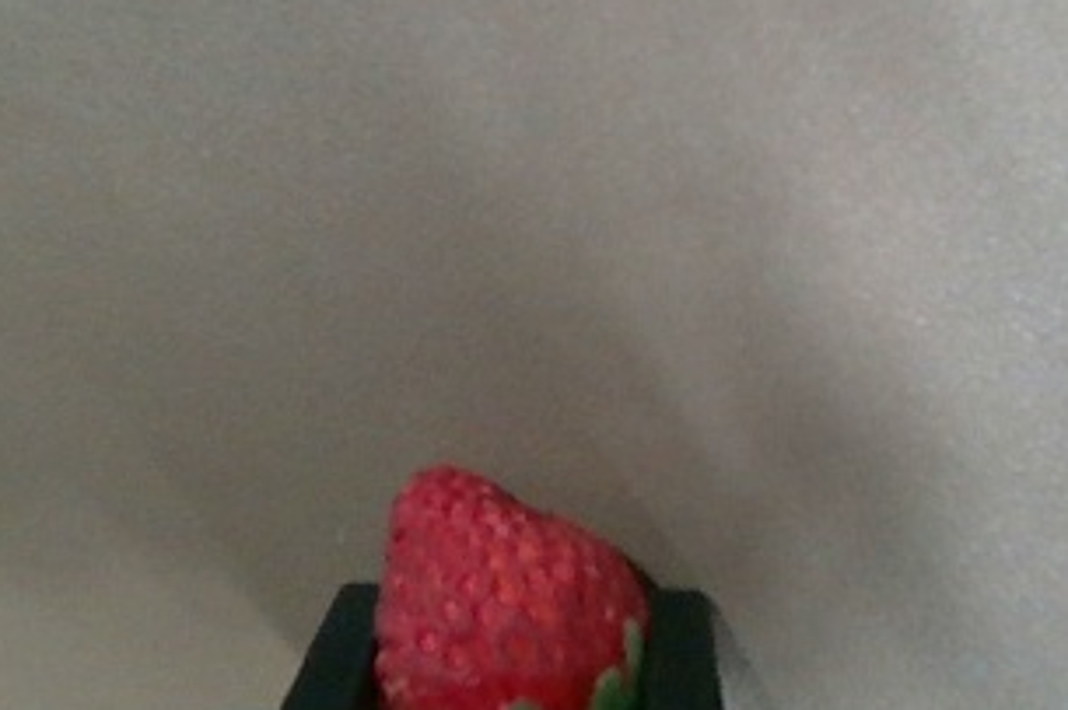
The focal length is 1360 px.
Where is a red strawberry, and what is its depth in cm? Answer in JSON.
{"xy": [512, 613], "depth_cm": 13.5}
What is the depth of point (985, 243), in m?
0.143
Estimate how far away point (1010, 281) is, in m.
0.143
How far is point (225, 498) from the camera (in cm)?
16.0
